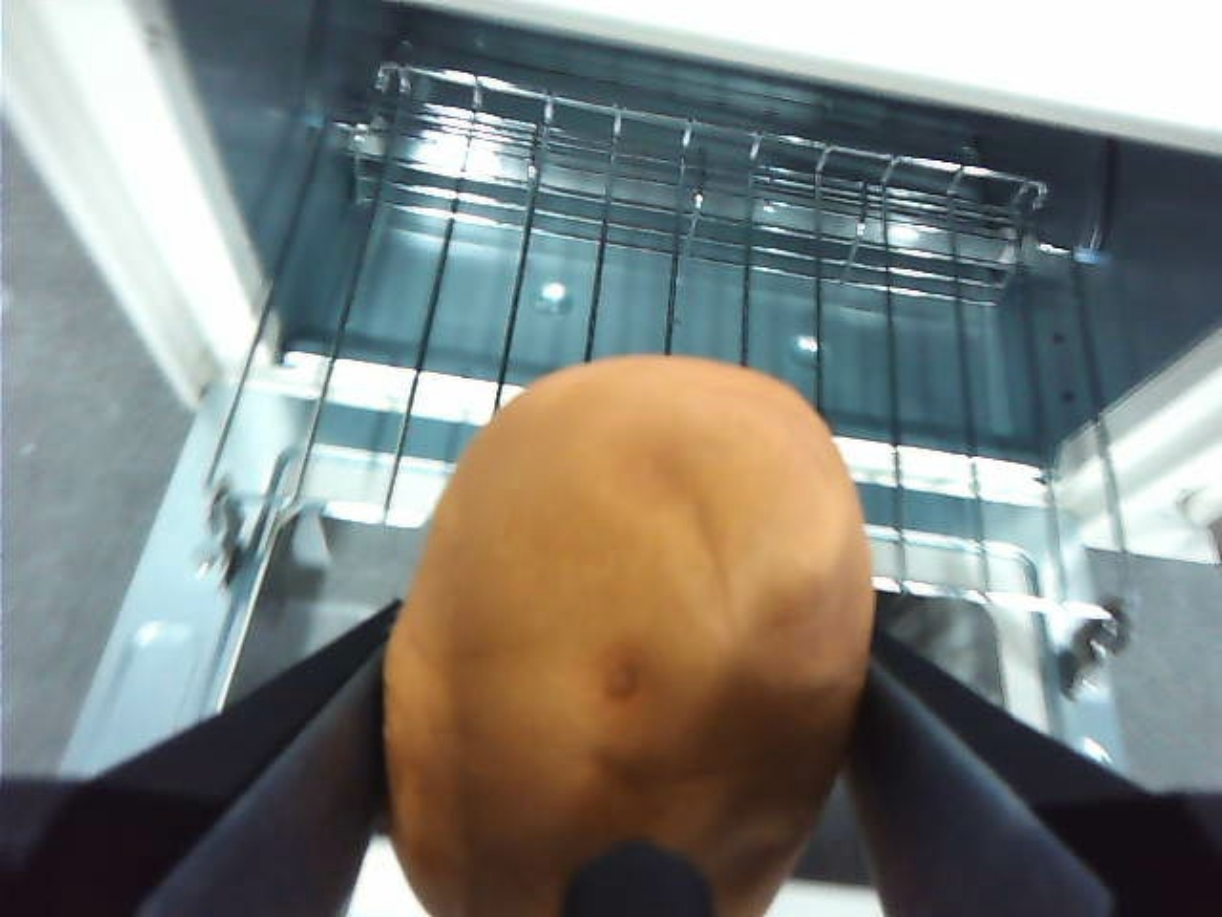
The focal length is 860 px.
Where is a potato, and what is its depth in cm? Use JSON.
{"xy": [631, 631], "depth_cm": 8.4}
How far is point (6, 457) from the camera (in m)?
0.291
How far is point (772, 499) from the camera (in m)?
0.089
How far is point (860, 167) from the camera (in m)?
0.338
